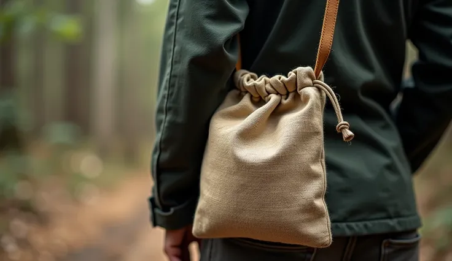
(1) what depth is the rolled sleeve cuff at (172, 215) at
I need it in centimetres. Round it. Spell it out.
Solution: One hundred forty-three centimetres
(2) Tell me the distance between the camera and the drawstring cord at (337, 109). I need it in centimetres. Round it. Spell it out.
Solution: One hundred twenty-seven centimetres
